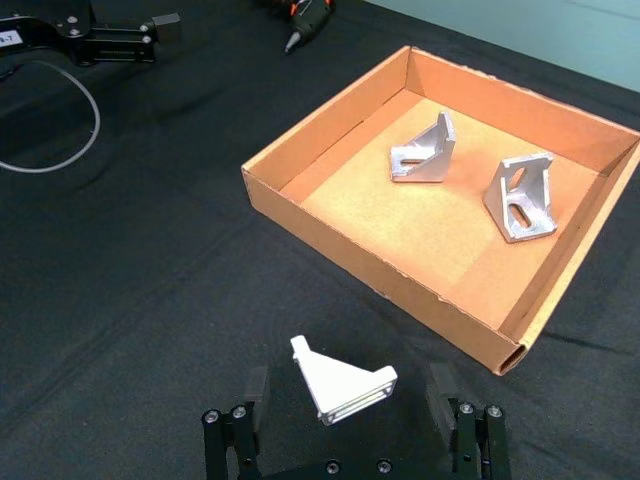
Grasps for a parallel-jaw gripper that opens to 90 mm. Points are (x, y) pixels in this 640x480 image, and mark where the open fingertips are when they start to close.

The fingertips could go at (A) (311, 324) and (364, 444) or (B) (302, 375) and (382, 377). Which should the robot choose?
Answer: A

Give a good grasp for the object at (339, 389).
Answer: [[273, 371], [412, 381]]

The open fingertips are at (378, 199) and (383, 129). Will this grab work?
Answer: No

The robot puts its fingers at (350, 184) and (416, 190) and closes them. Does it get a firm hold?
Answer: No

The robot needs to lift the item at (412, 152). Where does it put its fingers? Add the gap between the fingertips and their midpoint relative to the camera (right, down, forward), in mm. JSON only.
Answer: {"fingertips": [[429, 124], [432, 196]], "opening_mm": 80, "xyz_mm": [85, -64, 298]}

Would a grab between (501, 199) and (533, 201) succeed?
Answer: No

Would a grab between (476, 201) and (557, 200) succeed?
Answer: Yes

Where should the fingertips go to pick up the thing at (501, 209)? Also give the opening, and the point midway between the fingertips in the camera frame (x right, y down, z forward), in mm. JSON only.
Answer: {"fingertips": [[483, 214], [560, 200]], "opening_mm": 57, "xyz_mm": [139, -23, 267]}

